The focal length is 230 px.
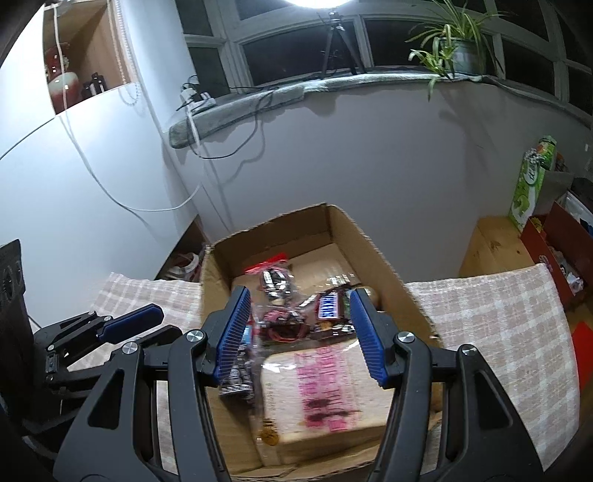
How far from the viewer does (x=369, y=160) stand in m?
0.546

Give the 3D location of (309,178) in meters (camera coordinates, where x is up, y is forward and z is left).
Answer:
(0.152, 0.610, -0.032)

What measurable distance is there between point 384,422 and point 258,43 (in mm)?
1489

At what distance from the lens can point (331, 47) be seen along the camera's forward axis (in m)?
0.435

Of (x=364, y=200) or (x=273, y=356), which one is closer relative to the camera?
(x=273, y=356)

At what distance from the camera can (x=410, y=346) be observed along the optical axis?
0.068 metres

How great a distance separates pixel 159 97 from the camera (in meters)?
0.531

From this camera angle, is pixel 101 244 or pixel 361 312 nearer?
pixel 361 312

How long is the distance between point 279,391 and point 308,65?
1.368m

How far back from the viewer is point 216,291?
243 millimetres

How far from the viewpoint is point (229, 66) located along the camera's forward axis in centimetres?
98.4

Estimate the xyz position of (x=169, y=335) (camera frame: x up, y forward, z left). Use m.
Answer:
(-0.066, 0.122, 0.084)

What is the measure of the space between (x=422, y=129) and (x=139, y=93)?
793 millimetres

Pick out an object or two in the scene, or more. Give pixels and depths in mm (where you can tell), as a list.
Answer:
- checked cloth (493, 325)
- red strip (269, 264): 269 mm
- chocolate bar (330, 304): 203 mm

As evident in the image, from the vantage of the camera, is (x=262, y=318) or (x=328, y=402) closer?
(x=328, y=402)

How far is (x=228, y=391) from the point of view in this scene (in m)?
0.144

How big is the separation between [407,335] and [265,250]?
237 mm

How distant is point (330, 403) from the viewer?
0.129 m
